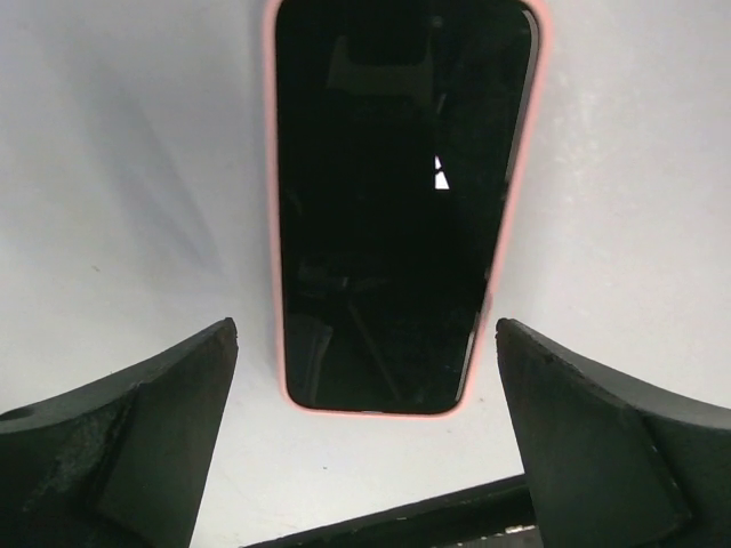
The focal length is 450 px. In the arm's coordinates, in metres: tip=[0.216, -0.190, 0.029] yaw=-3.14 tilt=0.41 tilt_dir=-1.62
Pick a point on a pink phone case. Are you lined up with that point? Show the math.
Pink phone case: at (544, 37)
Going straight down, the gripper lands at: (363, 315)
Offset right in the image ≈ 0.052 m
Offset up in the image ≈ 0.087 m
Image right, in the arm's axes = (cos(yaw), sin(yaw)) = (cos(-3.14), sin(-3.14)) = (-1.000, -0.002)
Image up, in the arm's axes = (-sin(yaw), cos(yaw)) = (0.002, -1.000)
Move = offset right · image right + offset up · image up = 0.052 · (-1.000, -0.002) + 0.087 · (0.002, -1.000) = (-0.052, -0.087) m
Goal = tip + move = (0.216, -0.190) + (-0.052, -0.087) = (0.164, -0.277) m
Distance to move = √((-0.052)² + (-0.087)²) = 0.101 m
Lined up (within 0.02 m)? 0.101 ≥ 0.02, so no
